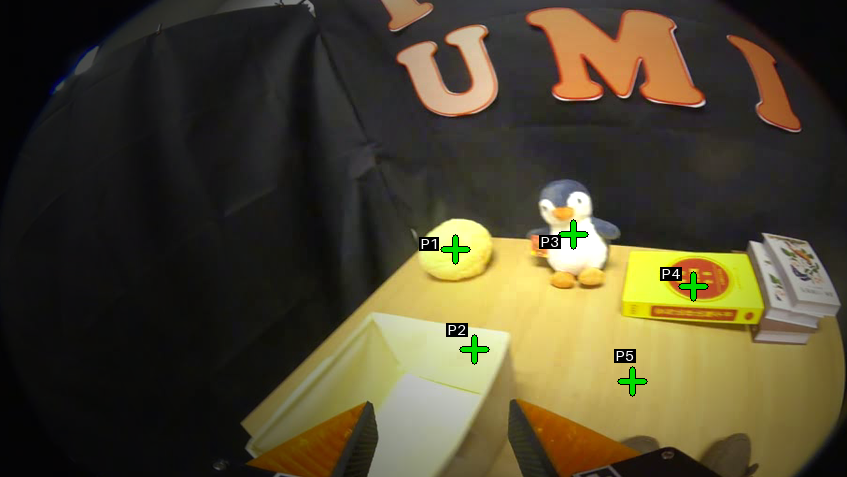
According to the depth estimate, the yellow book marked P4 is 15.4 inches from the camera.
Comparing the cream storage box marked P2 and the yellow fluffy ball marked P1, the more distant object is the yellow fluffy ball.
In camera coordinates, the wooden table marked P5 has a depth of 14.1 inches.
